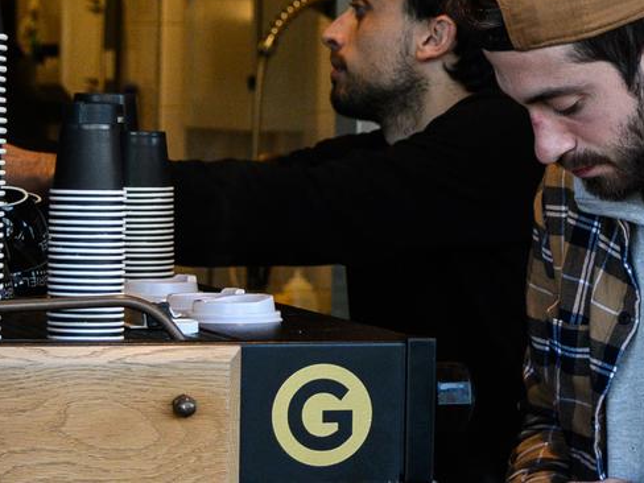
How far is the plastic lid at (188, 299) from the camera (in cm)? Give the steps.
Edge pixels: (166, 301), (244, 293)
Physical span ≈ 8.6 cm
Span in the image = √((244 - 166)² + (301 - 293)²) = 78 px
Focal length ≈ 2220 px
Depth = focal length · physical span / span in the image = 2220 · 8.6 / 78 = 244.8 cm
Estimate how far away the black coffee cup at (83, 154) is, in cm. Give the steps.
Edge pixels: (56, 159), (122, 159)
Physical span ≈ 6.6 cm
Span in the image = 122 - 56 = 66 px
Depth = focal length · physical span / span in the image = 2220 · 6.6 / 66 = 222.0 cm
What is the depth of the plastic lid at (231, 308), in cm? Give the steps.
Edge pixels: (191, 312), (280, 312)
Physical span ≈ 9.3 cm
Span in the image = 280 - 191 = 89 px
Depth = focal length · physical span / span in the image = 2220 · 9.3 / 89 = 232.0 cm
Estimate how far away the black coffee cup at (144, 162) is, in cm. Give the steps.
Edge pixels: (147, 131), (147, 188)
Physical span ≈ 6.9 cm
Span in the image = 188 - 131 = 57 px
Depth = focal length · physical span / span in the image = 2220 · 6.9 / 57 = 268.7 cm
